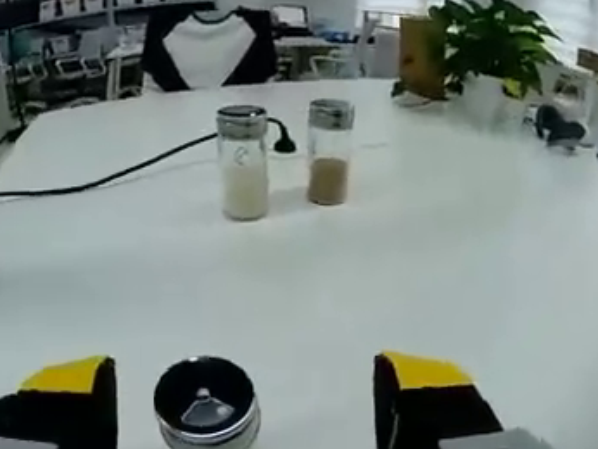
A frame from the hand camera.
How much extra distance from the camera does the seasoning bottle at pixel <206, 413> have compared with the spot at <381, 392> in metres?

0.022m behind.

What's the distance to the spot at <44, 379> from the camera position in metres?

I'd estimate 0.078m.

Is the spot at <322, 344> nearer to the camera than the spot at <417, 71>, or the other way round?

The spot at <322, 344>.

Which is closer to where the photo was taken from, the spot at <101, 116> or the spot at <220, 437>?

Should be the spot at <220, 437>.

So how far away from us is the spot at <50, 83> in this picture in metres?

Roughly 3.468m.

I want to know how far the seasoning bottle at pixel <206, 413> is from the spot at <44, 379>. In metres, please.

~0.067m

